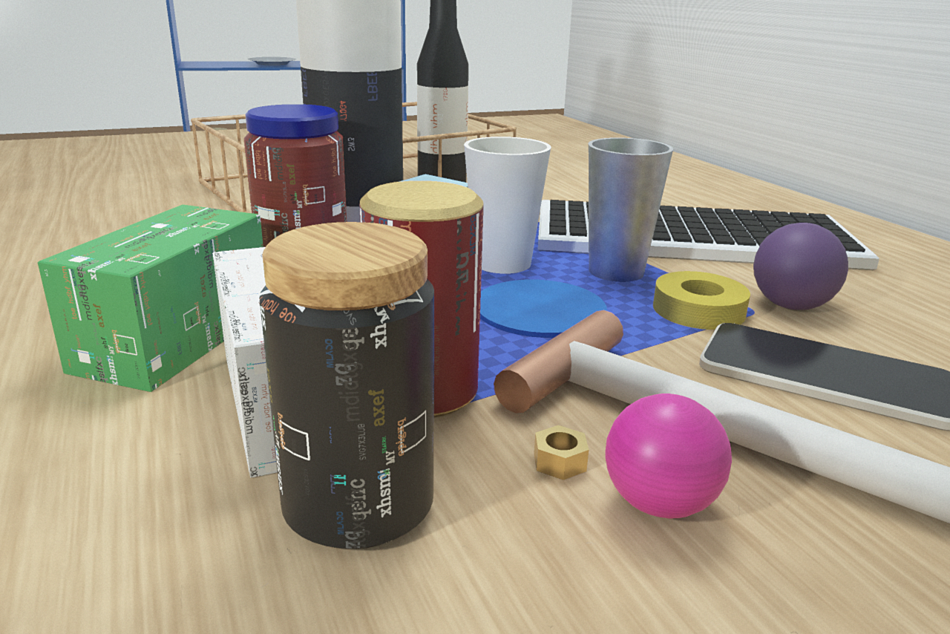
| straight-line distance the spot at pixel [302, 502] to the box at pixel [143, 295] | 7.1in. |
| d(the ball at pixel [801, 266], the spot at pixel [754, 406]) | 7.5in. |
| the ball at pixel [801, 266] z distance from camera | 21.0in. |
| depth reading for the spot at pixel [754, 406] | 15.3in. |
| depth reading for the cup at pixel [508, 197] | 23.3in. |
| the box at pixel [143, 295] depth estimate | 16.4in. |
